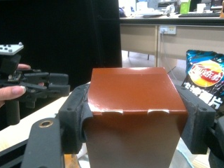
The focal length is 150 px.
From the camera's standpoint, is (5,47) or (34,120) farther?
(34,120)

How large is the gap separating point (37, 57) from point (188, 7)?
1.616 metres

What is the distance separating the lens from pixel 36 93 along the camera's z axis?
275 mm

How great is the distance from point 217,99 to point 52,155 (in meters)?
0.325

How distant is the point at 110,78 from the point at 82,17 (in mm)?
1480

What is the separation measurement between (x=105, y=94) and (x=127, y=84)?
0.017 metres

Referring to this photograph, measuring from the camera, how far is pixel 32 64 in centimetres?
120.3

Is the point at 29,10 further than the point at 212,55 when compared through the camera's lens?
Yes

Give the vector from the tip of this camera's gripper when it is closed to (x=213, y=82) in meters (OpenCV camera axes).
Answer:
(0.191, -0.009, 0.183)

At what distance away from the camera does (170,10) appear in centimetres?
173.1

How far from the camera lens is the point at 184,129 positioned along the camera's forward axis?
0.080 m

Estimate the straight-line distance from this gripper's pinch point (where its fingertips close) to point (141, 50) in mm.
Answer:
1807

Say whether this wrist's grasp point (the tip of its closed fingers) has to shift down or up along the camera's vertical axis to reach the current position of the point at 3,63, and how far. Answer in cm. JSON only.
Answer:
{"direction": "up", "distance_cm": 4.2}

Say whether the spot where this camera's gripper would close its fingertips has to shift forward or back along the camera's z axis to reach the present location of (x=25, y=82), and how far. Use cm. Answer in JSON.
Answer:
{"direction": "forward", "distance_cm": 17.8}

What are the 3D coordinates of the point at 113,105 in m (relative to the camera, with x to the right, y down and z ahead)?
(0.001, 0.011, 0.077)

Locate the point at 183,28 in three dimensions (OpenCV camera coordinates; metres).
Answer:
(0.690, -0.528, 1.438)

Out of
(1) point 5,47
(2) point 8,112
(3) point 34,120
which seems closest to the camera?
(1) point 5,47

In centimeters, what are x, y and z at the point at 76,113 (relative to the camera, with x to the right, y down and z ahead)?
(-1.6, 1.4, 7.0)

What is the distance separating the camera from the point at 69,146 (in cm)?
7.4

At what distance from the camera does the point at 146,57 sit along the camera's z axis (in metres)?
2.554

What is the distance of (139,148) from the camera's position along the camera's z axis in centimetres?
8.6

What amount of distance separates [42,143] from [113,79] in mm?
56

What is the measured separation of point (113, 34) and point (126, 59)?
1.215 metres

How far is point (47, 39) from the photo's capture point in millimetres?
1247

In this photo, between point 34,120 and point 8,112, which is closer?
point 8,112

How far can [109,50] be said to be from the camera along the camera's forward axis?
155.3 cm

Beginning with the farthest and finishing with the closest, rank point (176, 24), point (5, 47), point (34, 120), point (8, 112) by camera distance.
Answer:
1. point (176, 24)
2. point (34, 120)
3. point (8, 112)
4. point (5, 47)
